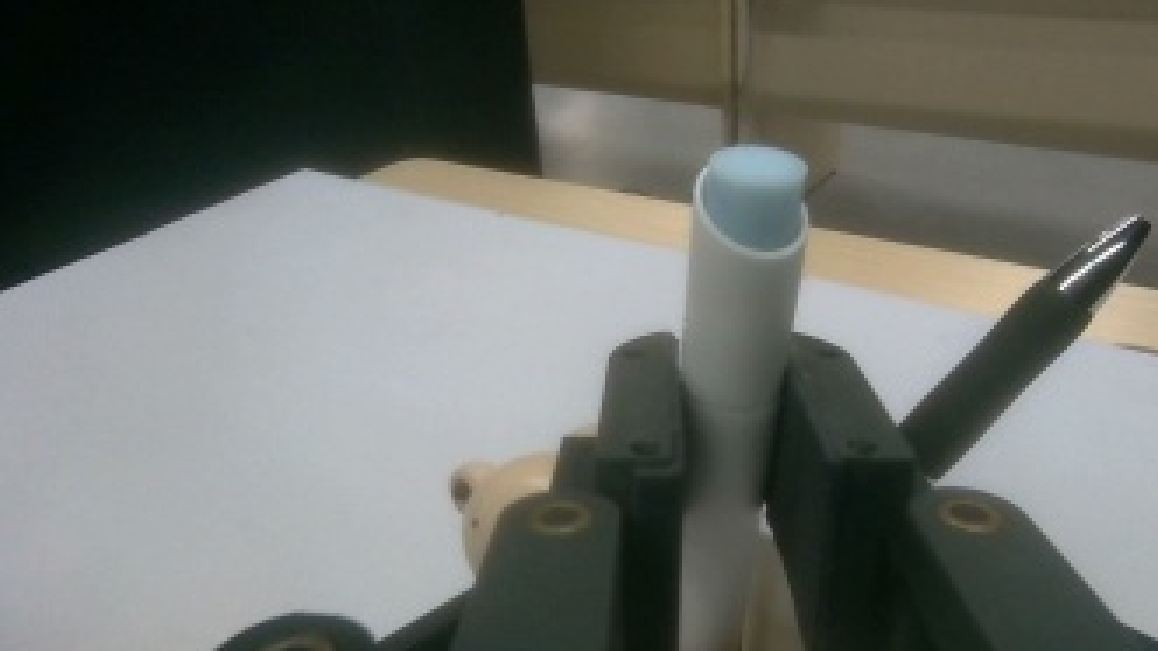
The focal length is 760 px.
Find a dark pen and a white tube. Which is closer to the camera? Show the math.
Dark pen: at (1040, 323), depth ≈ 12.7 cm
White tube: at (746, 243), depth ≈ 8.3 cm
Depths: 8.3 < 12.7
Closer to the camera: white tube
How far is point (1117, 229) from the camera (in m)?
0.124
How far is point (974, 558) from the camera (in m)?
0.065
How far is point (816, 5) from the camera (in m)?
1.514
